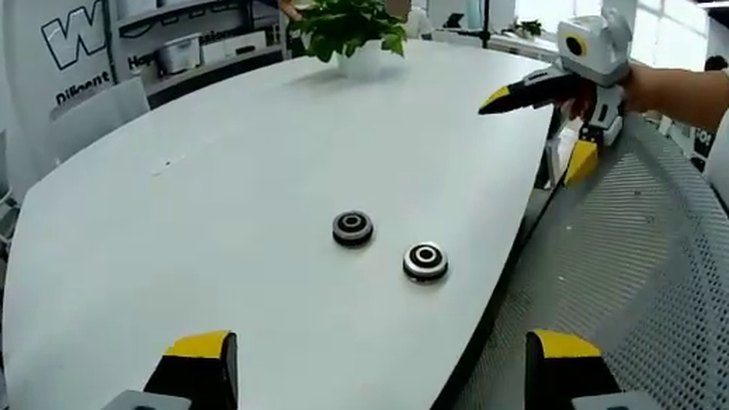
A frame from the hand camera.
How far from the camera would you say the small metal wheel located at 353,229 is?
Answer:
12.0 in
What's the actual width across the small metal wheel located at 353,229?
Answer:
1.6 in
